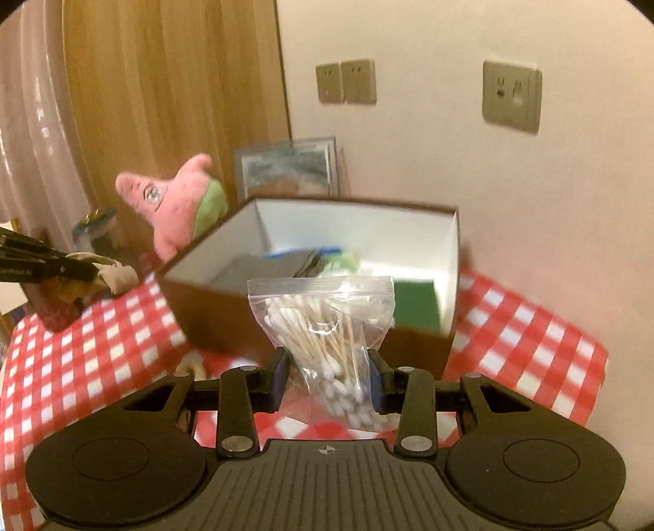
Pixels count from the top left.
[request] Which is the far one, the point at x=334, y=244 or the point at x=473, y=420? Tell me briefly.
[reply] The point at x=334, y=244.
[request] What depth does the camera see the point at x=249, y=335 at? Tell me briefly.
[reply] Somewhere near 322 mm.
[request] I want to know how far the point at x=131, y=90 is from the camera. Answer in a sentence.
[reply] It's 439 mm away.
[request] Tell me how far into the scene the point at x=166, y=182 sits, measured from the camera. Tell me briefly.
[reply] About 547 mm.
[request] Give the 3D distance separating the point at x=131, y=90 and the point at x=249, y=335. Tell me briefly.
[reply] About 568 mm apart.
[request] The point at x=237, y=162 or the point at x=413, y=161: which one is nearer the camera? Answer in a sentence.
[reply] The nearer one is the point at x=413, y=161.
